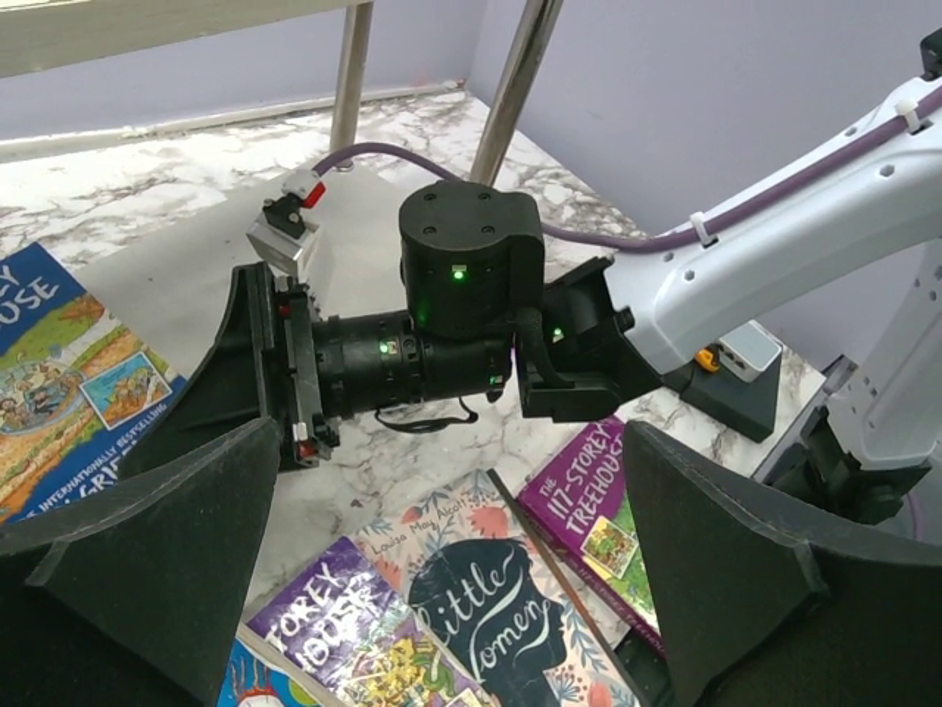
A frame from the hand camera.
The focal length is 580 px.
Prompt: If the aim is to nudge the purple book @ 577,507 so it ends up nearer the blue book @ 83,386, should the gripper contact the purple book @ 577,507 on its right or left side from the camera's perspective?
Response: right

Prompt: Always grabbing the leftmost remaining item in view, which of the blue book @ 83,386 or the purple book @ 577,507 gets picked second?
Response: the purple book

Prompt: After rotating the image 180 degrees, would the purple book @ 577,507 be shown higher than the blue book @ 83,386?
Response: yes

